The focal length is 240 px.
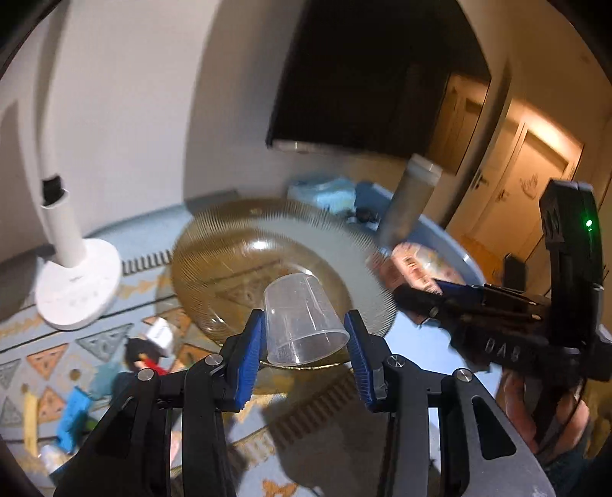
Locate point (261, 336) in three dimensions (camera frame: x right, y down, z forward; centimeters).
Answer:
(-2.0, 3.9, 10.9)

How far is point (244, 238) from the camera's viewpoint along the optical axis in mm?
344

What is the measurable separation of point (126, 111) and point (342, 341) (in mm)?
368

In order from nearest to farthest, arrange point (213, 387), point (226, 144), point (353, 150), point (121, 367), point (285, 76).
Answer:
1. point (213, 387)
2. point (121, 367)
3. point (285, 76)
4. point (226, 144)
5. point (353, 150)

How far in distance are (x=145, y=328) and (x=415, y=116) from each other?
630mm

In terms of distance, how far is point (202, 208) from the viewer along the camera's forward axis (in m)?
0.388

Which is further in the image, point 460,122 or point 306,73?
point 460,122

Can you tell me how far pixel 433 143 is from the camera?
55.4cm

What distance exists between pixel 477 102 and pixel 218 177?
3.066ft

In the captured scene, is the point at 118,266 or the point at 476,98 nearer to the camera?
the point at 118,266

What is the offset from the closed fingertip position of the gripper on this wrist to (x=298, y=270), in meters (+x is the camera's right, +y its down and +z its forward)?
(-0.007, -0.011, 0.227)

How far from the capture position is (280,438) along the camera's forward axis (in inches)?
6.76

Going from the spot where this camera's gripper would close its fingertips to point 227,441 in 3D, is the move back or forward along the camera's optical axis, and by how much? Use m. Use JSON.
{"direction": "forward", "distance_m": 0.026}

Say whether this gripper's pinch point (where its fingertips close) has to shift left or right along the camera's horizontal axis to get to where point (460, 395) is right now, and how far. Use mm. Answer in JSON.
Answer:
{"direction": "right", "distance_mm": 51}

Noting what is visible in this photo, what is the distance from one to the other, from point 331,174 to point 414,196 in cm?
22.5

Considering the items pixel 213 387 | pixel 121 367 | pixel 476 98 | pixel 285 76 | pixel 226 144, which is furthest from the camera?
pixel 476 98

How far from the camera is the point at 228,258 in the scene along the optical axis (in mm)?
320

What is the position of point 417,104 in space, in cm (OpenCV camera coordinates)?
(25.8, -34.0, 40.3)

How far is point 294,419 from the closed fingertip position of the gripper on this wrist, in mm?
140

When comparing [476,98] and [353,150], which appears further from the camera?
[476,98]

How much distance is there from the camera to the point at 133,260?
27.7 cm

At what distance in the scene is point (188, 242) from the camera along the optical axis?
25.5cm

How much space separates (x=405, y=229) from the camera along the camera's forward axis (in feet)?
1.464

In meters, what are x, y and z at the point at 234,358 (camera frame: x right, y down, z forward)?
(-0.026, 0.039, 0.080)

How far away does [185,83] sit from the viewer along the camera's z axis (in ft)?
0.775

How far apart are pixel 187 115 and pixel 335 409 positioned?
1.404ft
